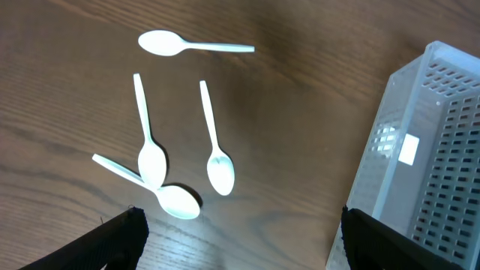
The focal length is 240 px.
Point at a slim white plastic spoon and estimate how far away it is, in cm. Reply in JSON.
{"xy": [178, 203], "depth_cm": 33.7}
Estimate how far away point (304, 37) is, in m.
0.387
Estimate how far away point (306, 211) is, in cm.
35.7
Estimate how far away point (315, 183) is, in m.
0.363
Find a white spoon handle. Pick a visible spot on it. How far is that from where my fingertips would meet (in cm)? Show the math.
Where the fingertips would meet: pixel (240, 221), depth ≈ 9.5 cm
White spoon handle: pixel (137, 81), depth ≈ 35.5 cm
Ahead = object depth - fingertip depth = 35.5 - 9.5 = 26.0 cm
Right of the fingertips ≈ -15.3 cm
Down from the fingertips ≈ -11.2 cm
Straight-line distance = sqrt(ahead^2 + right^2 + down^2) = sqrt(26.0^2 + (-15.3)^2 + (-11.2)^2) = 32.2 cm
